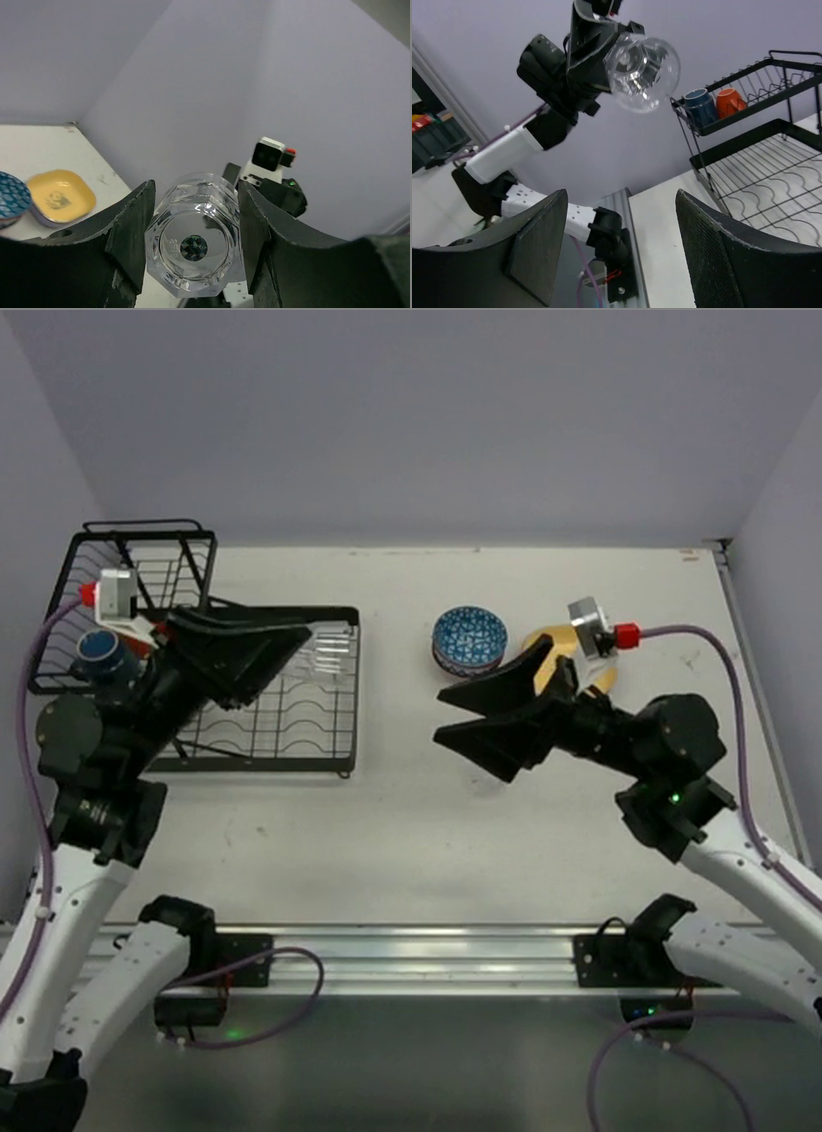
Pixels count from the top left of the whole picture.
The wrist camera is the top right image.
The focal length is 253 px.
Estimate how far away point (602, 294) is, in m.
0.560
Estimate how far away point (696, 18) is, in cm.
65.4
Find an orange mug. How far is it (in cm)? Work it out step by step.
Position in the image: (730, 101)
Opposite edges: (716, 107), (740, 95)
Size in the image = sqrt((740 - 716)**2 + (107 - 95)**2) = 27 px
True size ~ 5.6 cm
Distance = focal length * true size / size in the image = 253 * 5.6 / 27 = 52.5 cm
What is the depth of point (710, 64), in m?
0.711
